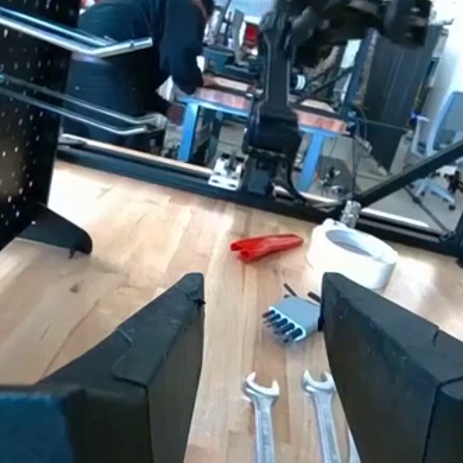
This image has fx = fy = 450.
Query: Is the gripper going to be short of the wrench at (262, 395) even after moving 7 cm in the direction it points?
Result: yes
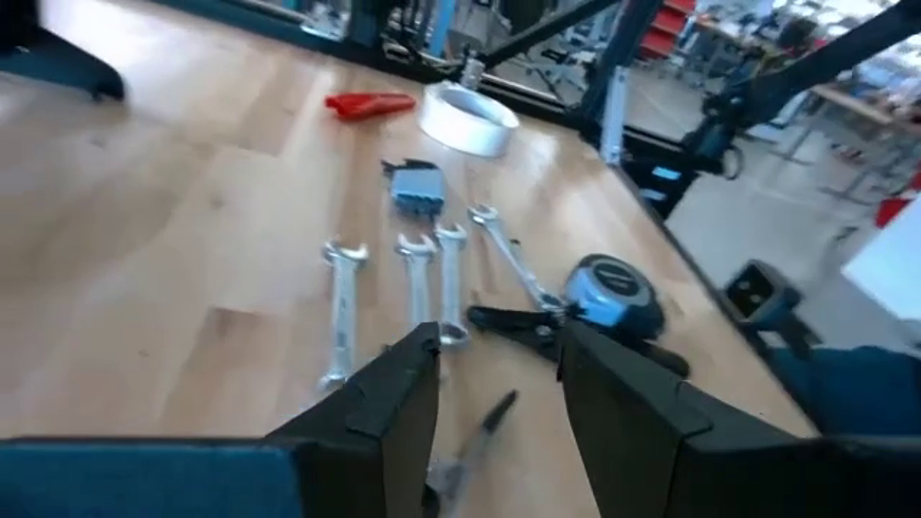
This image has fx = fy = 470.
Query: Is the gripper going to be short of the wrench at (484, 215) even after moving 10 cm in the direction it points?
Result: yes
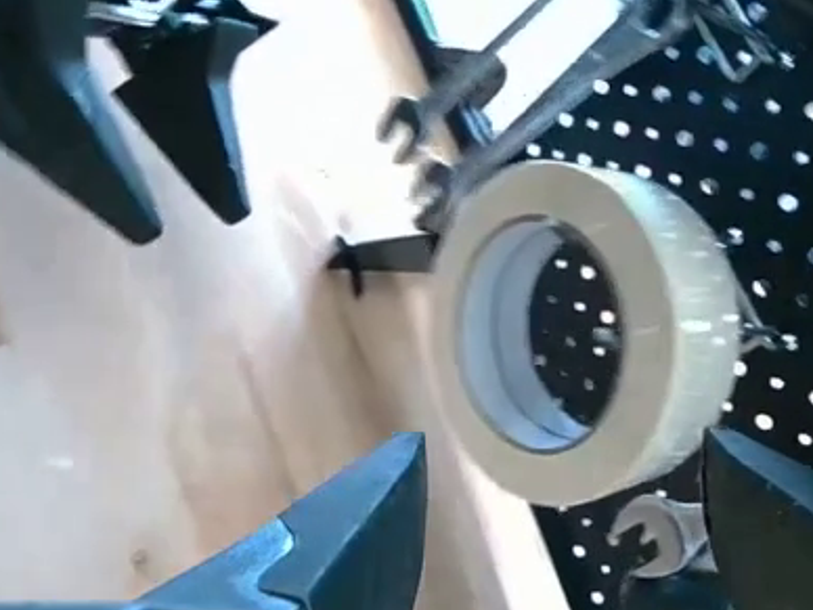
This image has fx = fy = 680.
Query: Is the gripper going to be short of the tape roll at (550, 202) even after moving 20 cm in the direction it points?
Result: no
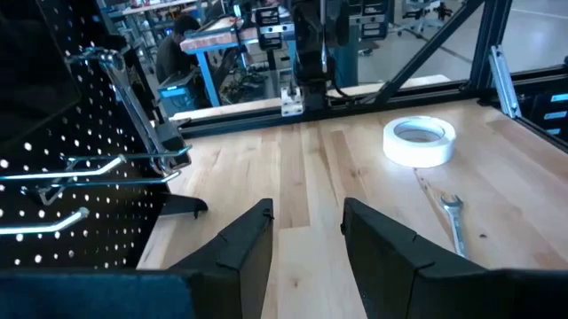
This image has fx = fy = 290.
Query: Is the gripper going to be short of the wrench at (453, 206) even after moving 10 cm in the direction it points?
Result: yes
